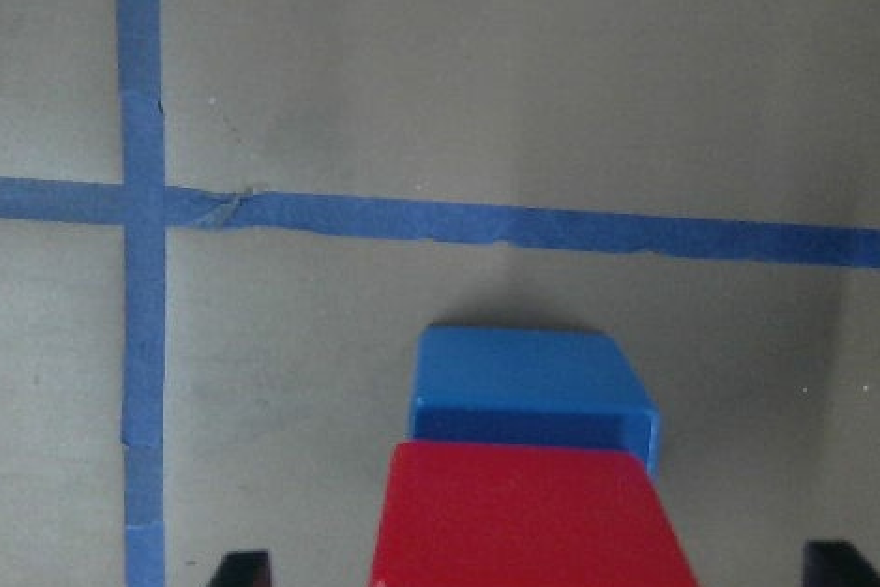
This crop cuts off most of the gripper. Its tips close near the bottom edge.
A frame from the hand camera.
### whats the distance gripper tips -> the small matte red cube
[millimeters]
30 mm

